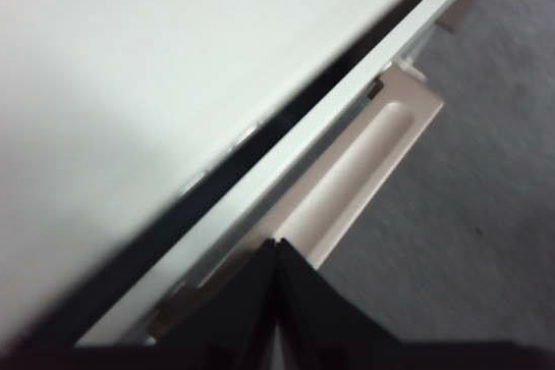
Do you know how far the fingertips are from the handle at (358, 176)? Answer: 4.6 centimeters
